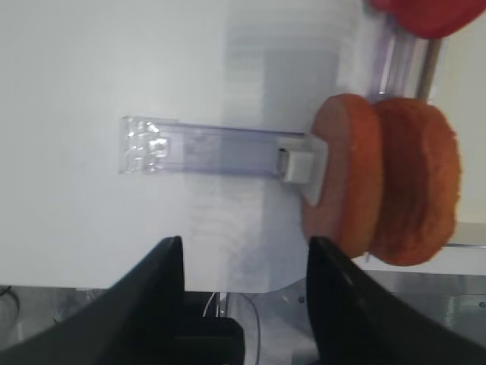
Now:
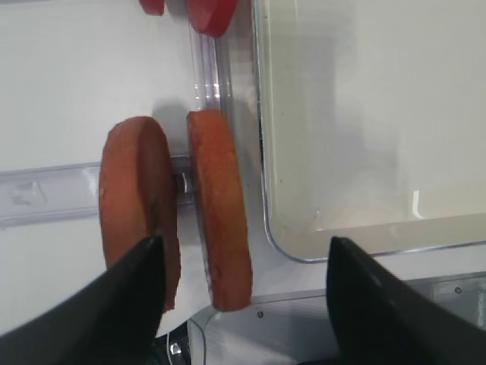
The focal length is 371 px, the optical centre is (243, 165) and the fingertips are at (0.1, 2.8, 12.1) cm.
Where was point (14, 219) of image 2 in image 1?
[183, 166]
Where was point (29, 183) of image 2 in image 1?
[204, 137]
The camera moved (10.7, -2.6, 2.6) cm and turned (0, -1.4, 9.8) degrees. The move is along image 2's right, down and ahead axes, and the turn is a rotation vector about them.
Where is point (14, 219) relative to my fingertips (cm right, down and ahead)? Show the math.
In image 1: (183, 166)
Lens distortion: small
Corrected for the turn = (183, 166) rotated by (0, 1.4, -9.8) degrees = (193, 175)
Shift in x = 193 - 14 = 179 px
Pixels from centre = 193 - 243 = -50 px
Depth = (focal length · move right - pixels from centre · move ahead) / shift = (371 · 10.7 - (-50) · 2.6) / 179 = (3969.7 - (-130)) / 179 = 4099.7 / 179 = 22.9 cm
Right of the camera = (x - centre x) · depth / focal length = (14 - 243) · 22.9 / 371 = -14.1 cm
Down from the camera = (y - centre y) · depth / focal length = (219 - 165) · 22.9 / 371 = 3.3 cm
Offset = (right, down, depth) - fingertips = (-14.1, 3.3, 22.9) - (0.1, 2.8, 12.1) = (-14.2, 0.5, 10.8) cm
If I closed now, would that point be between the fingertips? no
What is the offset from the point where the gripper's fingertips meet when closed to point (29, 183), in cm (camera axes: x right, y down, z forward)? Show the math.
In image 1: (204, 137)
Lens distortion: small
Corrected for the turn = (204, 137) rotated by (0, 1.4, -9.8) degrees = (209, 143)
Shift in x = 209 - 29 = 180 px
Pixels from centre = 209 - 243 = -34 px
Depth = (focal length · move right - pixels from centre · move ahead) / shift = (371 · 10.7 - (-34) · 2.6) / 180 = (3969.7 - (-88.4)) / 180 = 4058.1 / 180 = 22.5 cm
Right of the camera = (x - centre x) · depth / focal length = (29 - 243) · 22.5 / 371 = -13.0 cm
Down from the camera = (y - centre y) · depth / focal length = (183 - 165) · 22.5 / 371 = 1.1 cm
Offset = (right, down, depth) - fingertips = (-13.0, 1.1, 22.5) - (0.1, 2.8, 12.1) = (-13.1, -1.7, 10.4) cm
If I closed now, would that point be between the fingertips? no
